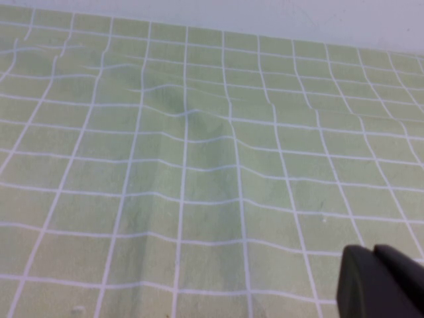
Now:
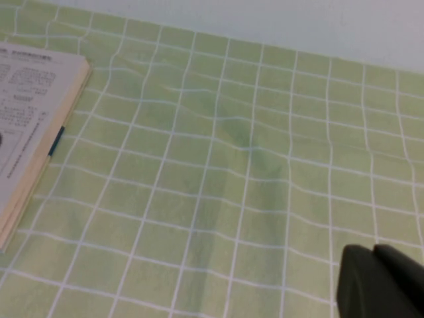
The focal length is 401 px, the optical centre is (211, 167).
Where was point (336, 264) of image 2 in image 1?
[301, 213]
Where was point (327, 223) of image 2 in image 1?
[283, 175]
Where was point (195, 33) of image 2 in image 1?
[112, 20]
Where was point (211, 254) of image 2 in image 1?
[150, 218]
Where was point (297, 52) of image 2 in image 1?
[223, 33]
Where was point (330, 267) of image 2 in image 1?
[295, 216]
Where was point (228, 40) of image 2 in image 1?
[149, 24]
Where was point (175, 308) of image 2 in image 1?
[108, 283]
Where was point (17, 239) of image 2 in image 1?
out of view
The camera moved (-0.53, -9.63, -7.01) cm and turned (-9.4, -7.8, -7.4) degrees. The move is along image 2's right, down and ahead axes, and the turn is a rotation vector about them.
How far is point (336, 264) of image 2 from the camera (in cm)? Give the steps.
In image 1: (301, 213)
Lens distortion: small
Corrected for the turn = (301, 213) rotated by (9.4, 7.8, 7.4) degrees = (357, 163)
Shift in y = 163 - 264 = -101 px
Pixels from centre = 163 - 167 = -4 px
Depth = (focal length · move down - pixels from centre · move ahead) / shift = (401 · (-9.63) - (-4) · (-7.01)) / (-101) = (-3861.63 - 28.04) / (-101) = -3889.67 / (-101) = 38.5 cm
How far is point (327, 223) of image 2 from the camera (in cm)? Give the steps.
In image 1: (283, 175)
Lens distortion: small
Corrected for the turn = (283, 175) rotated by (9.4, 7.8, 7.4) degrees = (345, 121)
Shift in y = 121 - 223 = -102 px
Pixels from centre = 121 - 167 = -46 px
Depth = (focal length · move down - pixels from centre · move ahead) / shift = (401 · (-9.63) - (-46) · (-7.01)) / (-102) = (-3861.63 - 322.46) / (-102) = -4184.09 / (-102) = 41.0 cm
